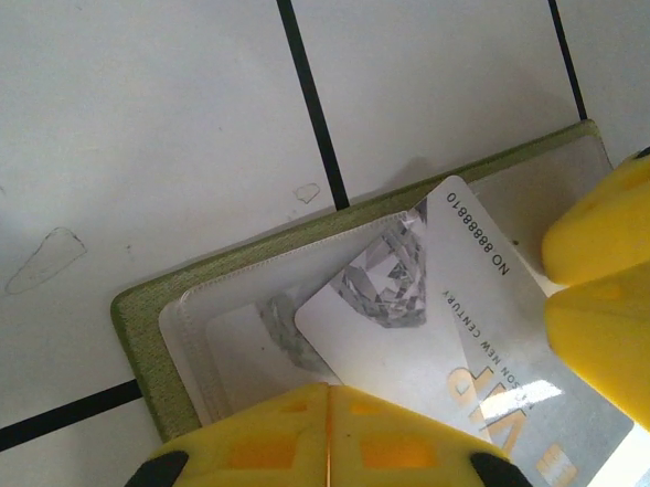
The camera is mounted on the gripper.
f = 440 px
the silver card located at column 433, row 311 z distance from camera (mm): 105
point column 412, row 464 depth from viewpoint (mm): 72
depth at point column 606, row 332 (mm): 81
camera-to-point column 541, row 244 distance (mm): 130
